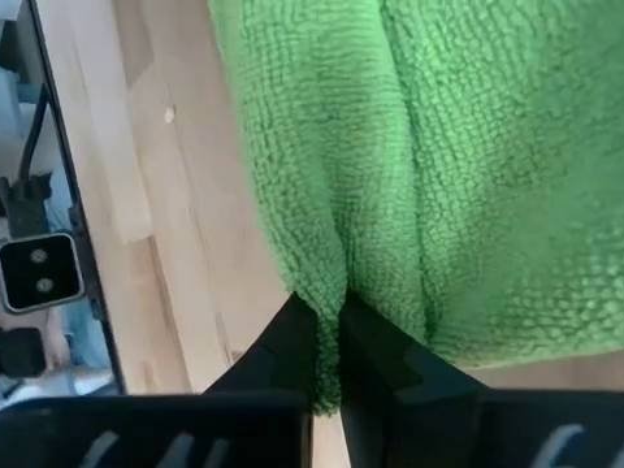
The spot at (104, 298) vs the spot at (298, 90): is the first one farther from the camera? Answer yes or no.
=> yes
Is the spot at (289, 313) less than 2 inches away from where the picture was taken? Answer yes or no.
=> no
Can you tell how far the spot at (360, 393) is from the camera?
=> Approximately 2.9 inches.
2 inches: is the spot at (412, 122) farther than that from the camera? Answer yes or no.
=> yes
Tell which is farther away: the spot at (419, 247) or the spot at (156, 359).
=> The spot at (156, 359) is further.
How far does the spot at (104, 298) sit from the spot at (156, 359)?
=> Looks like 2.7 inches.
